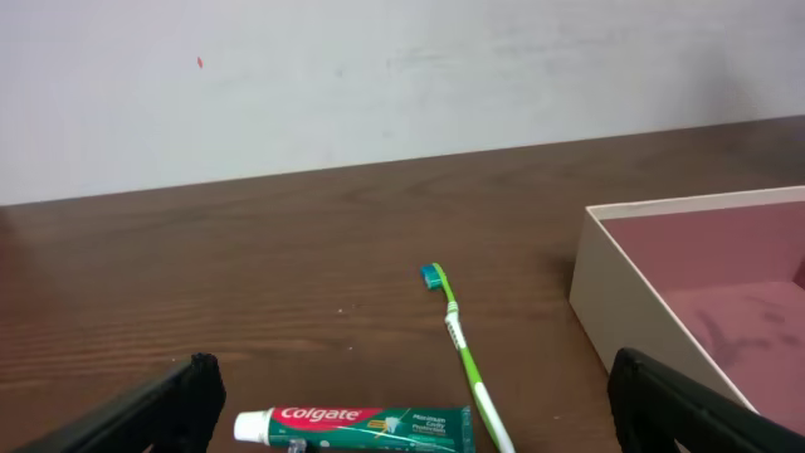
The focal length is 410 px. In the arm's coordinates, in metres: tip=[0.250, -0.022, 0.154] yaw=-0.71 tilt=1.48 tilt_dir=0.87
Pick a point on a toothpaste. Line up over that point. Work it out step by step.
Toothpaste: at (406, 428)
Where the gripper would land: below the picture
Error right in the picture ≈ -0.008 m
Error up in the picture ≈ 0.081 m
Picture right, in the arm's axes = (cos(yaw), sin(yaw)) = (cos(-0.71), sin(-0.71)) = (0.758, -0.652)
Picture up, in the arm's axes = (-sin(yaw), cos(yaw)) = (0.652, 0.758)
Move = error right × picture right + error up × picture up = -0.008 × (0.758, -0.652) + 0.081 × (0.652, 0.758) = (0.047, 0.067) m
Goal = tip + move = (0.250, -0.022) + (0.047, 0.067) = (0.297, 0.045) m
Length of the move = √(0.047² + 0.067²) = 0.082 m
Lined up already (within 0.02 m)? 0.082 ≥ 0.02, so no
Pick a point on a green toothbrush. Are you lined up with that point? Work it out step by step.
Green toothbrush: at (434, 276)
Where the gripper would land: below the picture
Error right in the picture ≈ 0.016 m
Error up in the picture ≈ 0.234 m
Picture right, in the arm's axes = (cos(yaw), sin(yaw)) = (cos(-0.71), sin(-0.71)) = (0.758, -0.652)
Picture up, in the arm's axes = (-sin(yaw), cos(yaw)) = (0.652, 0.758)
Move = error right × picture right + error up × picture up = 0.016 × (0.758, -0.652) + 0.234 × (0.652, 0.758) = (0.165, 0.167) m
Goal = tip + move = (0.250, -0.022) + (0.165, 0.167) = (0.415, 0.145) m
Length of the move = √(0.165² + 0.167²) = 0.235 m
Lined up (within 0.02 m)? 0.235 ≥ 0.02, so no
